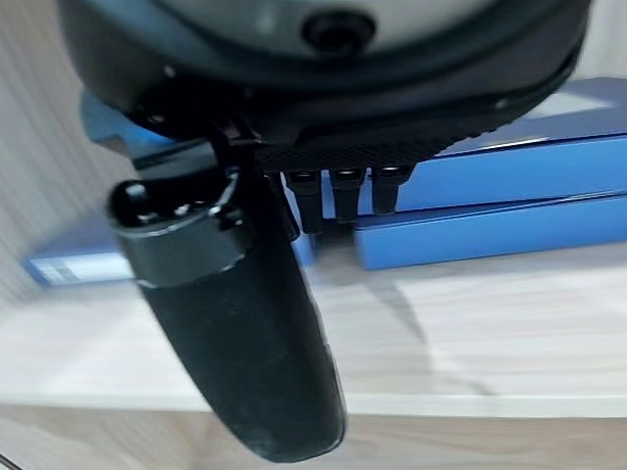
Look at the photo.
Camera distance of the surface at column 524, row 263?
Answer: 210 millimeters
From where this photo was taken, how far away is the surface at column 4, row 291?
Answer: 295 millimeters
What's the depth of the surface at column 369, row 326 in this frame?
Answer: 198 millimeters
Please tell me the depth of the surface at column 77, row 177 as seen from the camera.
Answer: 389 millimeters
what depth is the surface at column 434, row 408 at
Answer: 148 millimeters
